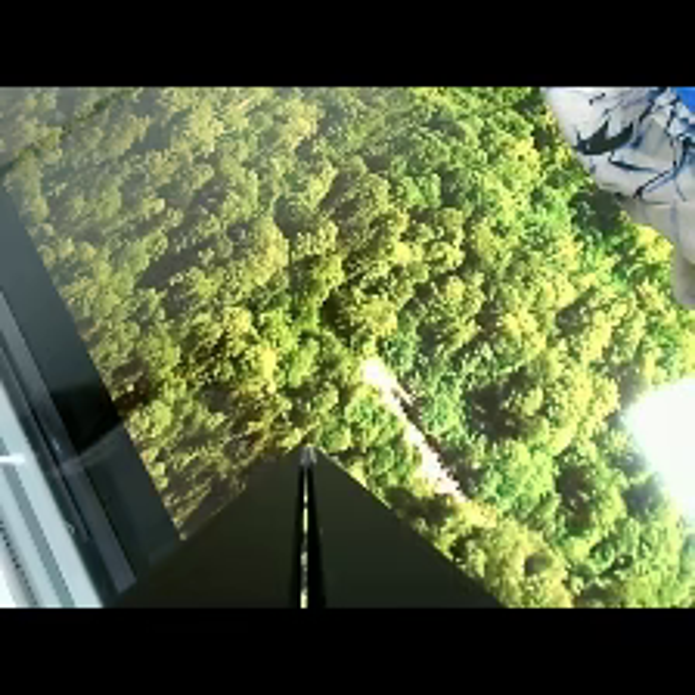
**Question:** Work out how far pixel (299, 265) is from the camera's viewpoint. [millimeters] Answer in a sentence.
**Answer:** Pixel (299, 265) is at a depth of 471 millimeters.

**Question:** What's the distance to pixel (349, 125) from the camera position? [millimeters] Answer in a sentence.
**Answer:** Pixel (349, 125) sits 487 millimeters from the camera.

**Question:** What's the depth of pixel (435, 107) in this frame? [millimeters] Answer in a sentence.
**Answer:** From the lens, pixel (435, 107) is about 476 millimeters away.

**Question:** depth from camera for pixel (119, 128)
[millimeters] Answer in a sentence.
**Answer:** The camera is separated from pixel (119, 128) by 529 millimeters.

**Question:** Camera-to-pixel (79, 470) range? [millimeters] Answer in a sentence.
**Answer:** Relative to the camera, pixel (79, 470) sits at a depth of 469 millimeters.

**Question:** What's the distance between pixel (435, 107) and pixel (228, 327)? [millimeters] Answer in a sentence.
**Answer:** In the real scene, pixel (435, 107) and pixel (228, 327) are separated by 202 millimeters, point to point.

